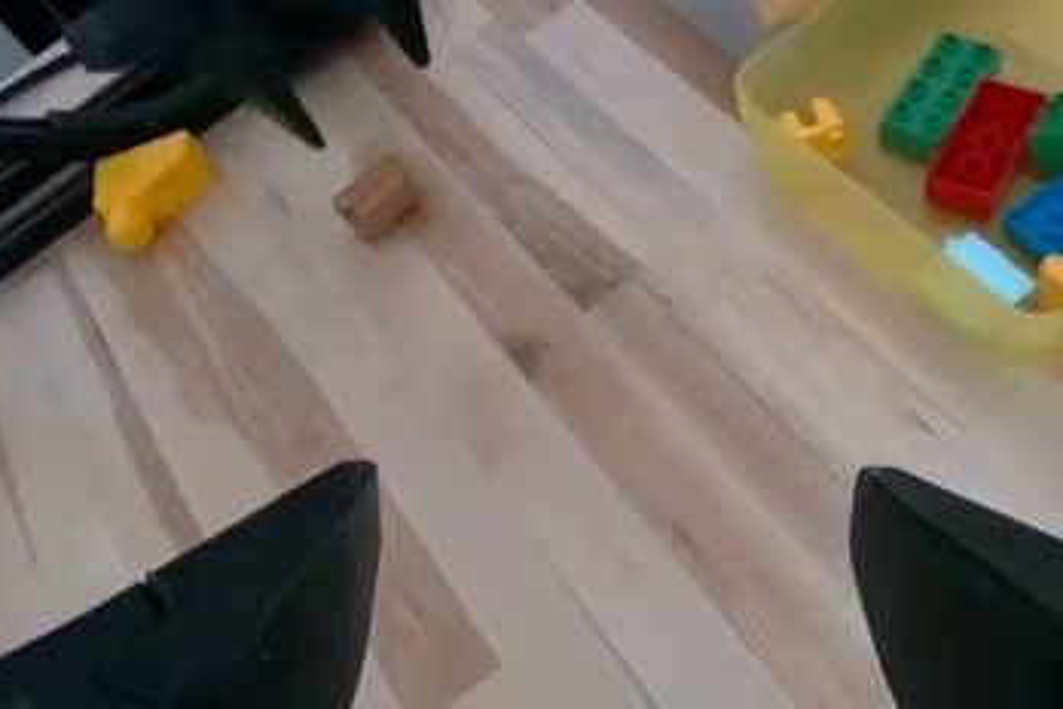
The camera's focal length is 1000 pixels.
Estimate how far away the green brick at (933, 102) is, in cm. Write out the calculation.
Actual size ≈ 7.0 cm
Edge pixels: (898, 152), (978, 40)
Size in the image = √((978 - 898)² + (152 - 40)²) = 138 px
Distance from the camera = focal length × actual size / size in the image = 1000 × 7.0 / 138 = 50.7 cm
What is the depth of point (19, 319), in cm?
61.5
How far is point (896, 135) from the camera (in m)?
0.482
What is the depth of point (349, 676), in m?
0.095
